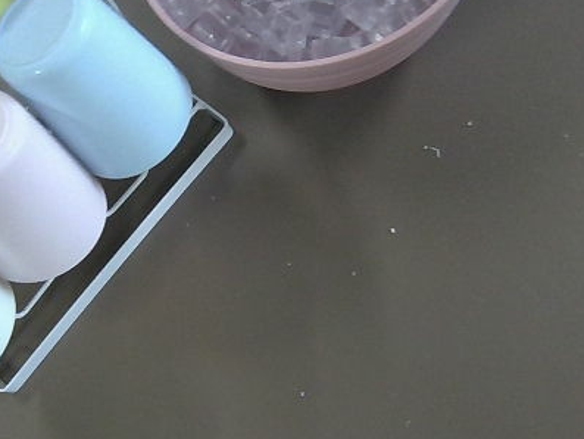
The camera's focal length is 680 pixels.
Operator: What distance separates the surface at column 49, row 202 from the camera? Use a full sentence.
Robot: The surface at column 49, row 202 is at a depth of 13 inches.
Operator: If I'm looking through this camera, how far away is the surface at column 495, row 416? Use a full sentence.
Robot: The distance between the camera and the surface at column 495, row 416 comes out to 15 inches.
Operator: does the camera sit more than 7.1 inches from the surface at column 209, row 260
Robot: Yep
